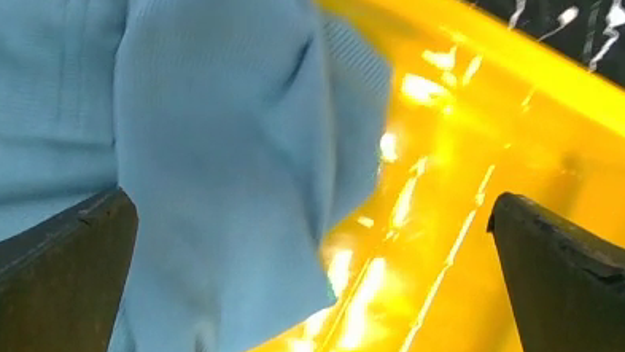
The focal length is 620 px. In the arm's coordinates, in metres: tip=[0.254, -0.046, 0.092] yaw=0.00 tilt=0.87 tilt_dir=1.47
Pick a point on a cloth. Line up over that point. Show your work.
Cloth: pixel (45, 34)
Going straight down, the gripper lands at: (299, 184)
Offset right in the picture: about -0.074 m
Offset up in the picture: about 0.043 m
Picture right, in the arm's axes = (cos(yaw), sin(yaw)) = (cos(0.00), sin(0.00)) = (1.000, 0.000)
Picture up, in the arm's axes = (-sin(yaw), cos(yaw)) = (0.000, 1.000)
Move = offset right * picture right + offset up * picture up = -0.074 * (1.000, 0.000) + 0.043 * (0.000, 1.000) = (-0.074, 0.043) m
Target = tip + move = (0.254, -0.046) + (-0.074, 0.043) = (0.180, -0.003) m
Distance to move = sqrt((-0.074)^2 + 0.043^2) = 0.086 m
Lined up before the move (within 0.02 m)? 0.086 >= 0.02, so no
